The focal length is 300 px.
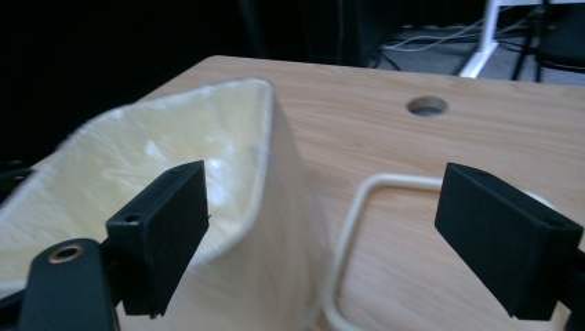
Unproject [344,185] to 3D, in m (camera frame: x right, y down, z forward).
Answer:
(0.056, 0.022, 0.323)

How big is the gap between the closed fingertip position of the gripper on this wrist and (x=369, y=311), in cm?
15.9

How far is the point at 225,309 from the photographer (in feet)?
0.45

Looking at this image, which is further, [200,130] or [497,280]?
[200,130]

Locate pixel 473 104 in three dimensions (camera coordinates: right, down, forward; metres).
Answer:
(0.228, -0.077, 0.374)

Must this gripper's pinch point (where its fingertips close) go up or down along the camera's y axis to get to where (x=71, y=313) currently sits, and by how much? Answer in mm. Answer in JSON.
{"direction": "down", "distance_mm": 17}

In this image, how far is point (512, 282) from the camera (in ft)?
0.22

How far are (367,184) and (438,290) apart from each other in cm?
12.1

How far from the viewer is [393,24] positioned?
197.0 centimetres

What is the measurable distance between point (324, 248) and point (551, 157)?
236mm

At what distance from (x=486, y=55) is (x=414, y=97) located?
1501mm

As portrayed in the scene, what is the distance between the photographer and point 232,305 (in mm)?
137

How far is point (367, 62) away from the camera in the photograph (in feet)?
5.82

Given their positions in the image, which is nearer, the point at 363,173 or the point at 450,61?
the point at 363,173

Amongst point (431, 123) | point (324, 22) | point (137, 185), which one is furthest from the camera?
point (324, 22)

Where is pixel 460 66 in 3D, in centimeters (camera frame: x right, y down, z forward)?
(89.4, -52.3, 158.5)

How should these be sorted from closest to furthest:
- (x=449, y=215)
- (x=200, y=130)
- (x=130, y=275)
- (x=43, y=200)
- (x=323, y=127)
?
(x=130, y=275) → (x=449, y=215) → (x=43, y=200) → (x=200, y=130) → (x=323, y=127)

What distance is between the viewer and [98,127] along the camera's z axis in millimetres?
236

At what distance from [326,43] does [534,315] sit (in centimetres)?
170.4

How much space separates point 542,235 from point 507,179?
266mm

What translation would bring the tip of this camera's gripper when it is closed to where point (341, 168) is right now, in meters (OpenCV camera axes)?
(0.048, -0.002, 0.231)

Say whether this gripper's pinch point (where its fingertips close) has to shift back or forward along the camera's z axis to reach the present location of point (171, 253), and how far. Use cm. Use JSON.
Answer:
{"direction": "back", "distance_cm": 3.8}

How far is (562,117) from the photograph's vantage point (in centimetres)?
32.2

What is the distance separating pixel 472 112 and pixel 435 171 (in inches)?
4.53

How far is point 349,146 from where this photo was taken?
369 mm

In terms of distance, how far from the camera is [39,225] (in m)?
0.17

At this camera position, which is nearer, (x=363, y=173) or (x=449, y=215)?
(x=449, y=215)
